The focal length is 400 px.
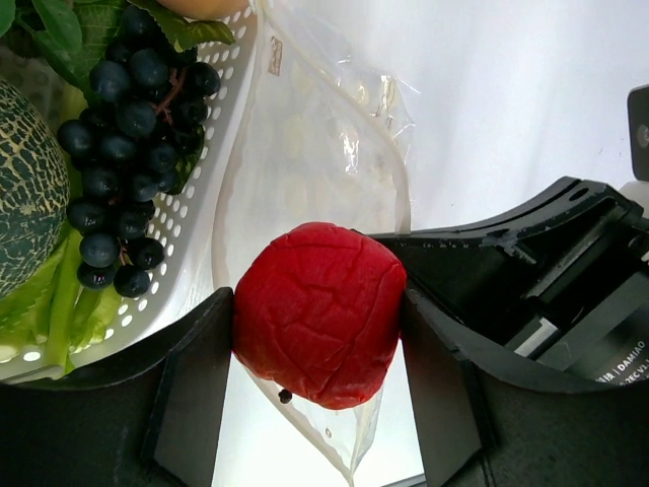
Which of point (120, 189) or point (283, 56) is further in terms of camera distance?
point (283, 56)

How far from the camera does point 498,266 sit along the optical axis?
0.167 m

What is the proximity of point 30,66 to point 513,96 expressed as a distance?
449 mm

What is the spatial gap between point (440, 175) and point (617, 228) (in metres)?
0.281

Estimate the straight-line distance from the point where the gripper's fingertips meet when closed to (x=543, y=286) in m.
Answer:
0.088

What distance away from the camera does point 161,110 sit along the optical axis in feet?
0.679

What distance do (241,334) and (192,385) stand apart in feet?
0.122

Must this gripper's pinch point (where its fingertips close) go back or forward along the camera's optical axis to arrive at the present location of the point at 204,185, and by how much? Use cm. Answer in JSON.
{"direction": "forward", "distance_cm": 6.4}

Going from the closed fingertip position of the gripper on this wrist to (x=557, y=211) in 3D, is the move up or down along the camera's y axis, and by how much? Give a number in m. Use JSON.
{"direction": "up", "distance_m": 0.033}

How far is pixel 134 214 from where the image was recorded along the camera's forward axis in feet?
0.670

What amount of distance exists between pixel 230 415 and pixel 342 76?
0.309 metres

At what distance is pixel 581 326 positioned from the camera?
143 millimetres

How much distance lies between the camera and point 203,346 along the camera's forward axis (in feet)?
0.338

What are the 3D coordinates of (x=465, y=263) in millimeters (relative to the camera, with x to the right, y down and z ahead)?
(61, 7, 171)

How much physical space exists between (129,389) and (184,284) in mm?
154

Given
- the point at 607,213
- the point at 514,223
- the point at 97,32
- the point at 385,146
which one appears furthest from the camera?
the point at 385,146

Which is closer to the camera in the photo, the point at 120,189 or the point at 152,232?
the point at 120,189

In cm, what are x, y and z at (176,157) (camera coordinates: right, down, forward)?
(-8.1, -4.8, 21.3)

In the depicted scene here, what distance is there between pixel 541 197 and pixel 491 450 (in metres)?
0.142

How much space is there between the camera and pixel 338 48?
12.69 inches

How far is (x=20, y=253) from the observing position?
161mm

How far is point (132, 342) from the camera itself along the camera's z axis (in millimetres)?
207

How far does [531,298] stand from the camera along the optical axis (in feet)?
0.514

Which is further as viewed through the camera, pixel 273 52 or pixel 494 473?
pixel 273 52

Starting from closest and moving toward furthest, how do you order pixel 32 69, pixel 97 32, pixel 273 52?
1. pixel 97 32
2. pixel 32 69
3. pixel 273 52

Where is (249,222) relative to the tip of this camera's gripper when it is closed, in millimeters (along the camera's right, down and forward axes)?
(-59, -39, 168)

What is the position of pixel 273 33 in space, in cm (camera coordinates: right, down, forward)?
(-3.9, -15.9, 29.2)
